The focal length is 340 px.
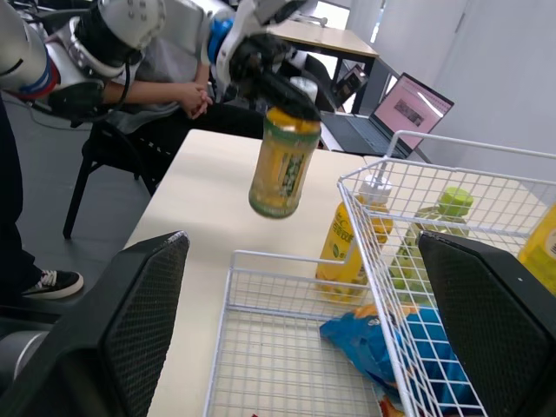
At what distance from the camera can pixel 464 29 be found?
1.208 m

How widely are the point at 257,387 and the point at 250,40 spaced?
0.313 m

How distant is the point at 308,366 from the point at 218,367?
8.5 cm

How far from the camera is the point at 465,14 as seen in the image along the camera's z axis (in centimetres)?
122.3

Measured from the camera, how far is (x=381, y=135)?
46.43 inches

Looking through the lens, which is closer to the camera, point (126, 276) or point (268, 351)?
point (126, 276)

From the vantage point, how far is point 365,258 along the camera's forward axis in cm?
20.4

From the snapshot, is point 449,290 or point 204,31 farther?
point 204,31

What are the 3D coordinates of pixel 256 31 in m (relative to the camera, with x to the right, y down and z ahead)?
(-0.022, -0.164, 0.313)

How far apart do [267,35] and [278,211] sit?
18.0 cm

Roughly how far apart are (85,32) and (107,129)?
812 millimetres

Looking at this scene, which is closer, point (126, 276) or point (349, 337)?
point (126, 276)

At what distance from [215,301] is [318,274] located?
121mm

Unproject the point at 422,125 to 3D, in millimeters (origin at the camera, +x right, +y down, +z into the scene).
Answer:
(442, -260, 1052)

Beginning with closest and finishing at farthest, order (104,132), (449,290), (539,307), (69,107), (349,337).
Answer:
(539,307), (449,290), (349,337), (69,107), (104,132)

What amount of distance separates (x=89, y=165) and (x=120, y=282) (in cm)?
126.5

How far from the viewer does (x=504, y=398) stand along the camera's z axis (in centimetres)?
6.7

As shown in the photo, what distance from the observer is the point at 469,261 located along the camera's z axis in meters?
0.078

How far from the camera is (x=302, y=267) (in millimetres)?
438

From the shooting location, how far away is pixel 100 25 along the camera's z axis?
0.348 metres

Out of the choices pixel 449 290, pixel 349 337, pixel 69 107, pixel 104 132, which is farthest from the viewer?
pixel 104 132

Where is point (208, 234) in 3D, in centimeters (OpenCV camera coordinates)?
(-9.6, 3.4, 45.6)

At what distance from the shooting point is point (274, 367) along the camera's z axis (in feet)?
1.035
